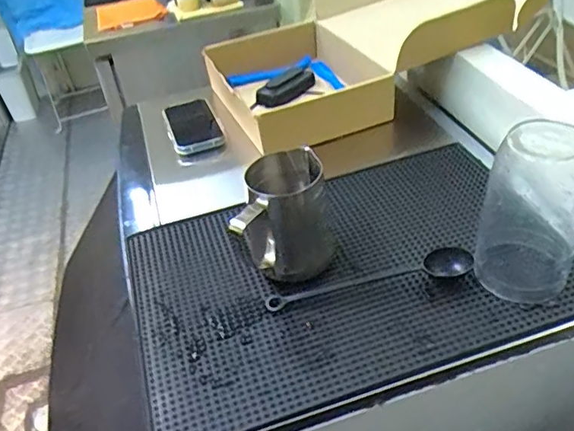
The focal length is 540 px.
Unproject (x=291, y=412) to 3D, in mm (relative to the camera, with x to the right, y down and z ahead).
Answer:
(4, 163, 452)

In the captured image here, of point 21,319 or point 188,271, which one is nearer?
point 188,271

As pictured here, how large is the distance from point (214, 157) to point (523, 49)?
1968mm

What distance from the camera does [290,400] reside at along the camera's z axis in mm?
462

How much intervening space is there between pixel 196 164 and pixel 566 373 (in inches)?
20.78

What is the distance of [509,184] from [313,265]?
0.658 ft

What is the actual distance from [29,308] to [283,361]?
1658mm

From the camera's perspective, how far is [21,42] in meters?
2.450

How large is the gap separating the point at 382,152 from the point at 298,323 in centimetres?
38.1

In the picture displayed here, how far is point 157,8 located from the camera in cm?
152.8

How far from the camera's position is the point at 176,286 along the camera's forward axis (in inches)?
22.79

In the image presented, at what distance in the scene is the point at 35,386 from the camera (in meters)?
1.645

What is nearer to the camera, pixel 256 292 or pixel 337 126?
pixel 256 292

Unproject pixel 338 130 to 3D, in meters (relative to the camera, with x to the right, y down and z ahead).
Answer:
(0.071, -0.116, 0.745)

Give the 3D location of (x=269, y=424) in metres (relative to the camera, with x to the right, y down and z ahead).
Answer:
(-0.014, 0.171, 0.445)

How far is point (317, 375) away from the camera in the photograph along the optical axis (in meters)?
0.482

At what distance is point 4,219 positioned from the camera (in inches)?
89.38

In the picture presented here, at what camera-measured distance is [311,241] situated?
0.549m

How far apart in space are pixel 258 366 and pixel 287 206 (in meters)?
0.155

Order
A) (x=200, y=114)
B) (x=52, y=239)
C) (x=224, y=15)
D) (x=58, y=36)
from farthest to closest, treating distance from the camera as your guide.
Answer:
(x=58, y=36)
(x=52, y=239)
(x=224, y=15)
(x=200, y=114)

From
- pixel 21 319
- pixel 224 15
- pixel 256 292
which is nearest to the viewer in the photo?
pixel 256 292

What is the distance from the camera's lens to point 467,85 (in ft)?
2.559

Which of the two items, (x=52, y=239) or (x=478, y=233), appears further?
(x=52, y=239)
